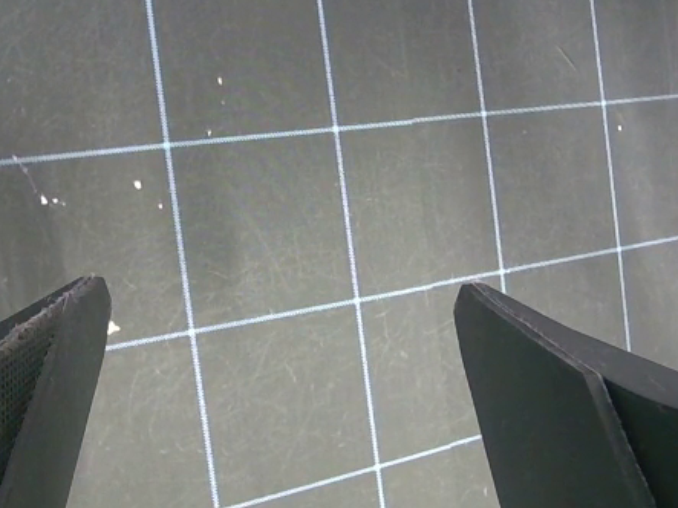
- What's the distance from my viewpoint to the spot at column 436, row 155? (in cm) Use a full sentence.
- The depth of the spot at column 436, row 155 is 39.9 centimetres.
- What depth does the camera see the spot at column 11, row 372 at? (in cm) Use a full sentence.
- Seen from the camera, the spot at column 11, row 372 lies at a depth of 9.5 centimetres.
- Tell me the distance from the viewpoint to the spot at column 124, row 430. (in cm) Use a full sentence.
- From where the picture was taken, the spot at column 124, row 430 is about 33.4 centimetres away.
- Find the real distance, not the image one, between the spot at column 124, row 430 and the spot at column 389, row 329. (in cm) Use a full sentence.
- From the spot at column 124, row 430 to the spot at column 389, row 329 it is 17.1 centimetres.
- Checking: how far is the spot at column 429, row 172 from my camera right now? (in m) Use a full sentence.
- Relative to the camera, the spot at column 429, row 172 sits at a depth of 0.398 metres.
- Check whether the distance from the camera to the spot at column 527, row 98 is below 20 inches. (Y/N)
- Y
